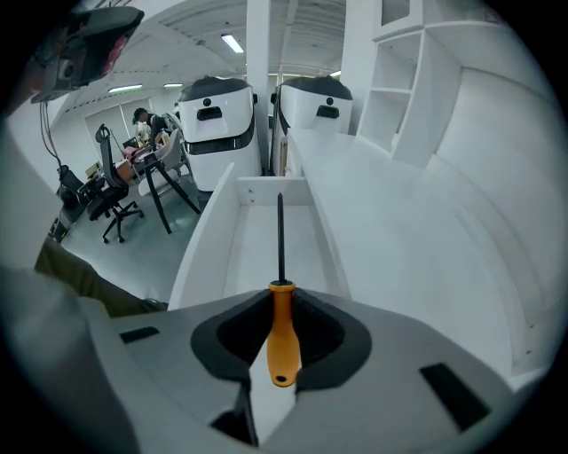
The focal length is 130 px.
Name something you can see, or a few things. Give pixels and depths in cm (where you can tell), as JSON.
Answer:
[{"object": "open white drawer", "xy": [267, 249], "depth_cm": 27.8}, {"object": "black shaft", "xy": [280, 234]}, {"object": "screwdriver", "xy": [284, 333], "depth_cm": 9.7}]

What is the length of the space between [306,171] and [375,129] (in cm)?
61.1

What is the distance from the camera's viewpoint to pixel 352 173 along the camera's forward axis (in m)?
0.260

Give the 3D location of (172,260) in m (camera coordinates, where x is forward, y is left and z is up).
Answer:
(0.917, 0.927, -0.298)

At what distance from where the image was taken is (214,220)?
199 mm

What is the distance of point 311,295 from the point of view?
9.2cm

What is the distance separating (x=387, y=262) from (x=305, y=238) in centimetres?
18.7

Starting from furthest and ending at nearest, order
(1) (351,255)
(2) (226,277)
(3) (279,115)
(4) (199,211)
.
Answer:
(4) (199,211) > (3) (279,115) > (2) (226,277) > (1) (351,255)

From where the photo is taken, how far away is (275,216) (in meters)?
0.341

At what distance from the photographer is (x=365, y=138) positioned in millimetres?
505

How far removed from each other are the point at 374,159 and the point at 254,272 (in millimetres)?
459

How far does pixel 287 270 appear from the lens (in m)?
0.250

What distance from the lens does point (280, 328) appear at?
98 millimetres

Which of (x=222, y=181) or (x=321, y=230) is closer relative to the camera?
(x=222, y=181)

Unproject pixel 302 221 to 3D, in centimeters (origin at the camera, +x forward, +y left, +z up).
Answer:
(33.3, -4.8, 0.9)

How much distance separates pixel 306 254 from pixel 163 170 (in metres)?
1.157

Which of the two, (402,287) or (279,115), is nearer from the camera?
(402,287)

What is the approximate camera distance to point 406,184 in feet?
0.815
